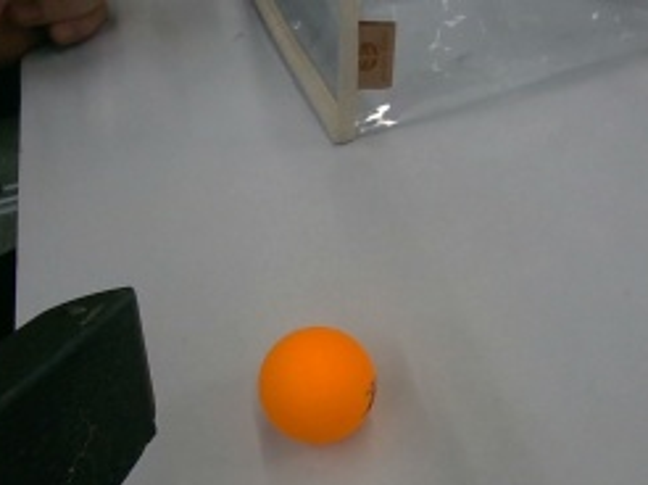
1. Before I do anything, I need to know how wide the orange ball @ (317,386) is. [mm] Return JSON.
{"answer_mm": 39}
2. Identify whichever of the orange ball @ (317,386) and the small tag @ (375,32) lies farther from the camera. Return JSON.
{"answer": "small tag"}
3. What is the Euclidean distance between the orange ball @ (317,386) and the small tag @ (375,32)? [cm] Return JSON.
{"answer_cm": 16.7}
